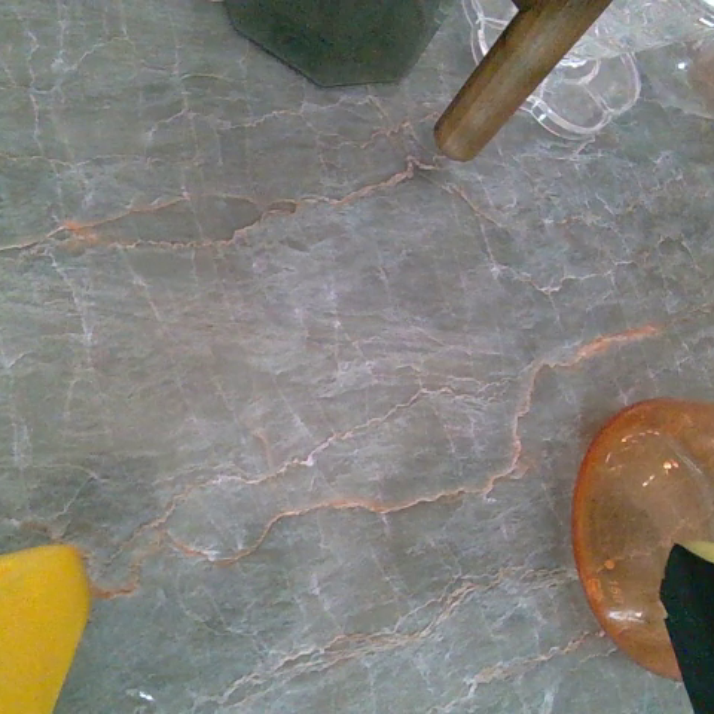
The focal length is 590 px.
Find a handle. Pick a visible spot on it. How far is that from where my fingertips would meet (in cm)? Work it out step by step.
Where the fingertips would meet: pixel (371, 575), depth ≈ 9.4 cm
Handle: pixel (542, 33), depth ≈ 16.8 cm
Ahead = object depth - fingertip depth = 16.8 - 9.4 = 7.4 cm
Right of the fingertips ≈ 5.0 cm
Down from the fingertips ≈ -12.9 cm
Total distance = sqrt(ahead^2 + right^2 + down^2) = sqrt(7.4^2 + 5.0^2 + (-12.9)^2) = 15.7 cm
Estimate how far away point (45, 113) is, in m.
0.177
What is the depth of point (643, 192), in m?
0.281
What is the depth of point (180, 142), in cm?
19.2
